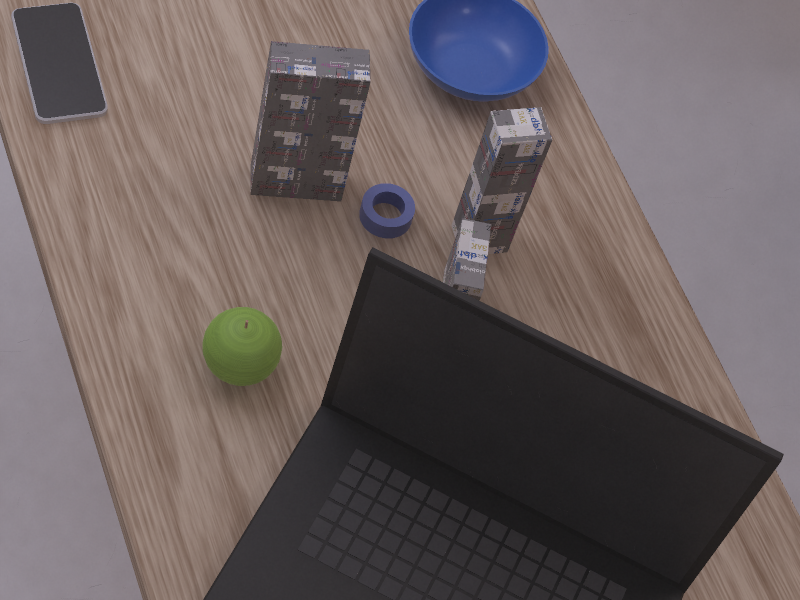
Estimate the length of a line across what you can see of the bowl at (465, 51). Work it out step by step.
Real span ~ 13.9 cm
Edges: (412, 51), (547, 51)
Span in pixels = 547 - 412 = 135 px
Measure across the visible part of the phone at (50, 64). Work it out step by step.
Real span ~ 7.0 cm
Edges: (24, 71), (93, 54)
Span in pixels = sqrt((93 - 24)**2 + (71 - 54)**2) = 71 px
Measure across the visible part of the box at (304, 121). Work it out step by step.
Real span ~ 9.2 cm
Edges: (259, 114), (358, 130)
Span in pixels = sqrt((358 - 259)**2 + (130 - 114)**2) = 100 px
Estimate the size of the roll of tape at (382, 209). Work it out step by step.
Real span ~ 5.1 cm
Edges: (361, 204), (412, 217)
Span in pixels = sqrt((412 - 361)**2 + (217 - 204)**2) = 53 px
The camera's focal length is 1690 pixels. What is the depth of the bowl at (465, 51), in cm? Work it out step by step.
Distance from the camera = focal length * real span / span in pixels = 1690 * 13.9 / 135 = 174.0 cm
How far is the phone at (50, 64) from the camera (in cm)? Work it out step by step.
Distance from the camera = focal length * real span / span in pixels = 1690 * 7.0 / 71 = 166.6 cm
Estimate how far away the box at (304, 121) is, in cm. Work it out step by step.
Distance from the camera = focal length * real span / span in pixels = 1690 * 9.2 / 100 = 155.5 cm
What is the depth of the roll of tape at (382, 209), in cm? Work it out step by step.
Distance from the camera = focal length * real span / span in pixels = 1690 * 5.1 / 53 = 162.6 cm
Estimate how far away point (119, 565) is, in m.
2.21
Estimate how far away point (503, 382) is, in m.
1.37
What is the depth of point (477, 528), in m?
1.46
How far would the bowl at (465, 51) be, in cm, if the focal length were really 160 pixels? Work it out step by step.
Distance from the camera = focal length * real span / span in pixels = 160 * 13.9 / 135 = 16.5 cm
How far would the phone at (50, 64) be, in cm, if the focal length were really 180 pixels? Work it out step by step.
Distance from the camera = focal length * real span / span in pixels = 180 * 7.0 / 71 = 17.7 cm
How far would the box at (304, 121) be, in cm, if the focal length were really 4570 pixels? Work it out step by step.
Distance from the camera = focal length * real span / span in pixels = 4570 * 9.2 / 100 = 420.4 cm
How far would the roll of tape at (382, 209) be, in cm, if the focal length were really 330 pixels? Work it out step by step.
Distance from the camera = focal length * real span / span in pixels = 330 * 5.1 / 53 = 31.8 cm
